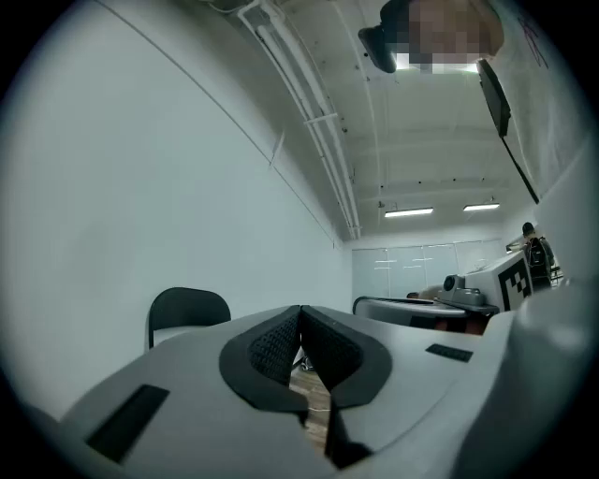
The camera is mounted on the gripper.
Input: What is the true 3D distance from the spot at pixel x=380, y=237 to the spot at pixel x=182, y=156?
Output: About 4.21 m.
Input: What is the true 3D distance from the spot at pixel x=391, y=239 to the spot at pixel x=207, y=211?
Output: About 4.10 m.
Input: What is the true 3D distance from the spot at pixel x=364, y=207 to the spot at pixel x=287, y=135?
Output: About 2.90 m.
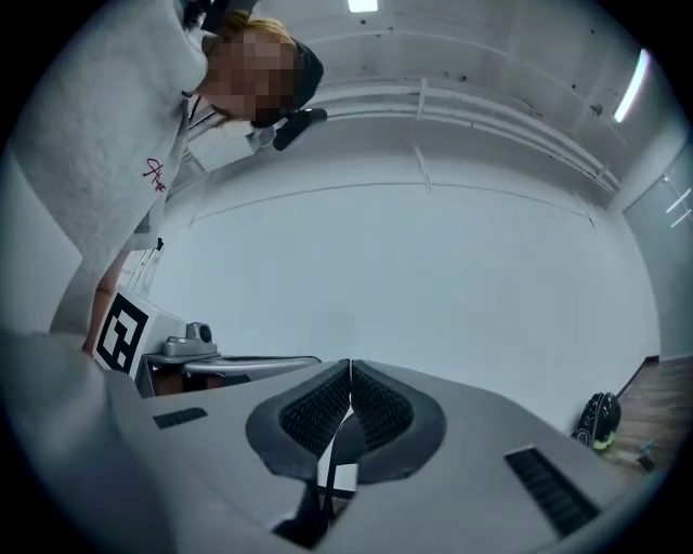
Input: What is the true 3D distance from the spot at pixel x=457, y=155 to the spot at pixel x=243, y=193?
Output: About 2.01 m.
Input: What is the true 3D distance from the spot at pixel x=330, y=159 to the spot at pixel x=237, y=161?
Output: About 1.33 m.
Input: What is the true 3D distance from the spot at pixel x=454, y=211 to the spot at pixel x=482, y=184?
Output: About 0.47 m.
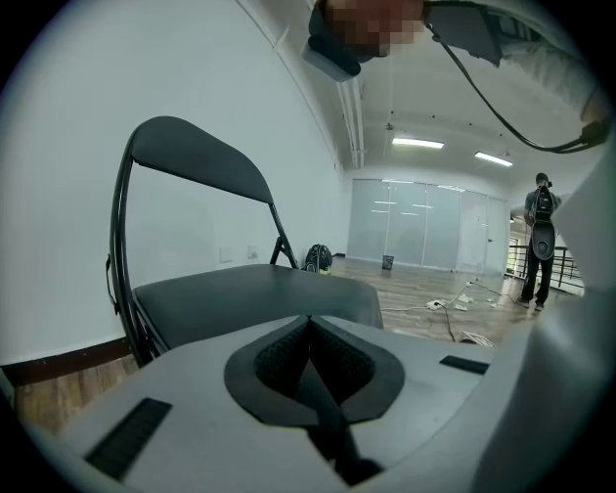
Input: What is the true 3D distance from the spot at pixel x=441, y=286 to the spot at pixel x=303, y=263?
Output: About 1.88 m.
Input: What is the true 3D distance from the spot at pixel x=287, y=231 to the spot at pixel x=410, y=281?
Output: About 1.77 m.
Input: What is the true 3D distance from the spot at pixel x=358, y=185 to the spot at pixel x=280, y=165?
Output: About 3.09 m.
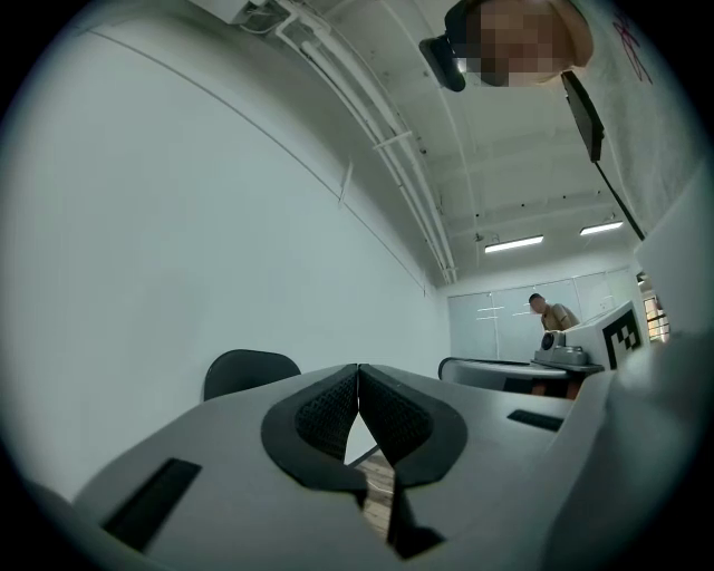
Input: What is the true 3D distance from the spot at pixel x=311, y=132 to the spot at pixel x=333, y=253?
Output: About 0.95 m.
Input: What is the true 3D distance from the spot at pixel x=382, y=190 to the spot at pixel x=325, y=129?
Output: About 0.97 m.
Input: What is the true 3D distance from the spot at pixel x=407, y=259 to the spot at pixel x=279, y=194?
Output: About 1.87 m.
